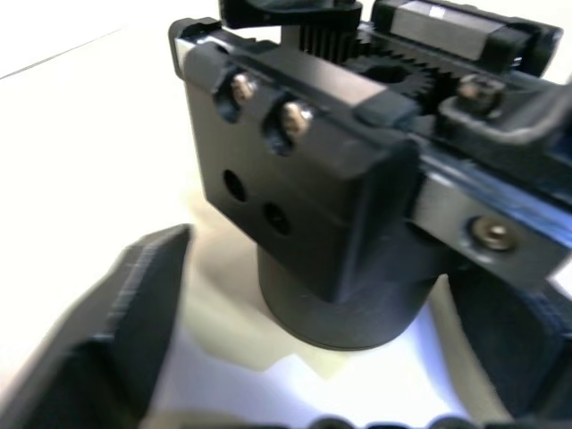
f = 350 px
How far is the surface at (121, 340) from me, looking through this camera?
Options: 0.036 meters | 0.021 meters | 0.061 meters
0.061 meters
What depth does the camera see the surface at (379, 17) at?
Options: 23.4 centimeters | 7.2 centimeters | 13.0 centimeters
7.2 centimeters
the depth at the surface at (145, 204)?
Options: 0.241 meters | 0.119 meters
0.119 meters
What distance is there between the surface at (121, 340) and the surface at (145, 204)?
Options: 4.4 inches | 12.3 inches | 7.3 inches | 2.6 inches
2.6 inches
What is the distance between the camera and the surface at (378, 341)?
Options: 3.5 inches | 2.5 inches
3.5 inches
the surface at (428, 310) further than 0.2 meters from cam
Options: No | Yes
No
